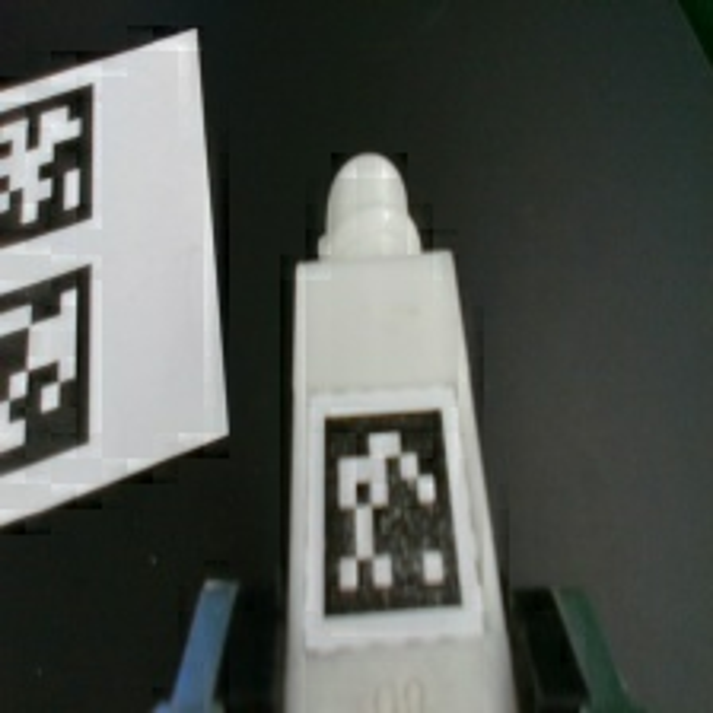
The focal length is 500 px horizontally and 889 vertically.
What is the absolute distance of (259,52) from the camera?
243mm

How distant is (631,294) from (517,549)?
3.16 inches

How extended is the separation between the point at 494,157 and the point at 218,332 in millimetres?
127

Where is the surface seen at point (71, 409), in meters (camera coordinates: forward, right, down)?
(0.189, -0.108, 0.012)

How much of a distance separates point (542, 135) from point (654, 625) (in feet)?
0.40

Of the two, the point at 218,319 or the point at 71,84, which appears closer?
the point at 218,319

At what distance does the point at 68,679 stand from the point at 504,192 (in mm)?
193

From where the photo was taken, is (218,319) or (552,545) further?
(218,319)

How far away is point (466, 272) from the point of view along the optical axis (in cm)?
20.6

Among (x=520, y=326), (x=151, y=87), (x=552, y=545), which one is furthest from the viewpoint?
(x=151, y=87)

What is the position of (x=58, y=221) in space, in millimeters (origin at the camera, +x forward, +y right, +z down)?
(213, -128, -31)

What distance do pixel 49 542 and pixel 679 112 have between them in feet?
0.91

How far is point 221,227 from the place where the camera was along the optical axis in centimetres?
21.3

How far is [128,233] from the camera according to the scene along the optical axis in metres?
0.21

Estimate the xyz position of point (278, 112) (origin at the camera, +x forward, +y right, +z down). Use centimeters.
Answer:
(23.2, -3.8, -6.2)

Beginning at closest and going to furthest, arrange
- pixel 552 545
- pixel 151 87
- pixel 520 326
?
1. pixel 552 545
2. pixel 520 326
3. pixel 151 87

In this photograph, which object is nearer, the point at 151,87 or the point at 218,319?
the point at 218,319

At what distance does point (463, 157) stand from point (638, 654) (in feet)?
0.42

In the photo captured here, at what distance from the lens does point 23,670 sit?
163mm

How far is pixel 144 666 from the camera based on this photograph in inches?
6.45

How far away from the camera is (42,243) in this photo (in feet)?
0.69

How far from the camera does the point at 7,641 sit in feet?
0.54

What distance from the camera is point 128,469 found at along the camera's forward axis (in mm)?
182
